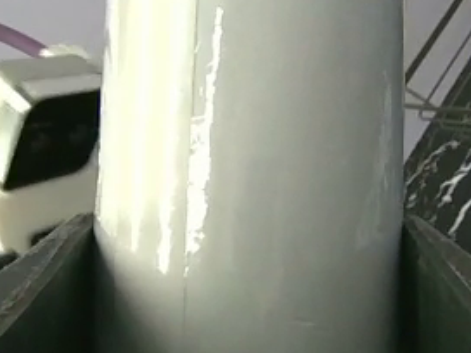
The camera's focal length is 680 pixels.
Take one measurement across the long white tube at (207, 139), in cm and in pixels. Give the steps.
True span ~ 5.4 cm
Opposite edges: (102, 135), (401, 148)
Apparent span = sqrt((401 - 102)**2 + (148 - 135)**2) = 299 px
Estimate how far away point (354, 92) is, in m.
0.114
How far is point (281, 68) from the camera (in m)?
0.110
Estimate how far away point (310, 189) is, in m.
0.111
